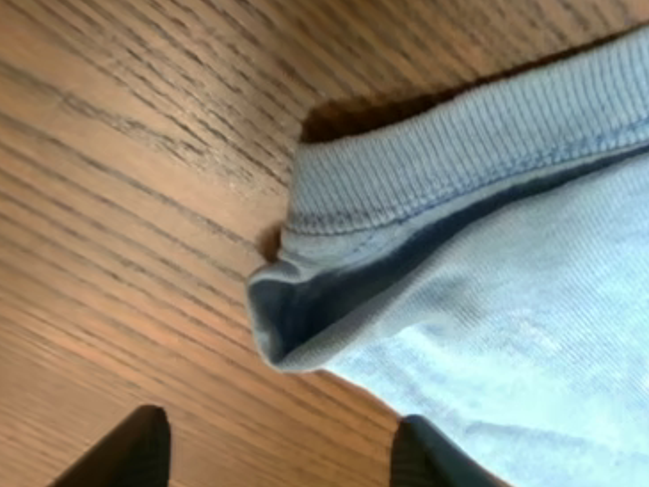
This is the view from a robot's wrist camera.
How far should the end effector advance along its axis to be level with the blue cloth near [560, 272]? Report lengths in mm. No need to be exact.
~29 millimetres
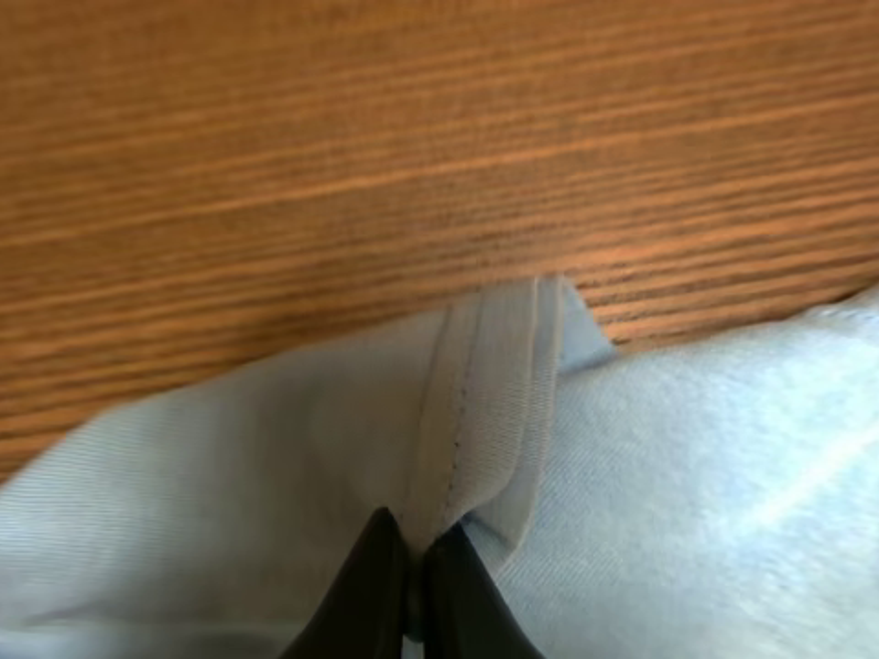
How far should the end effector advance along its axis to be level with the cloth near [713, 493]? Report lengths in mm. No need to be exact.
~10 millimetres
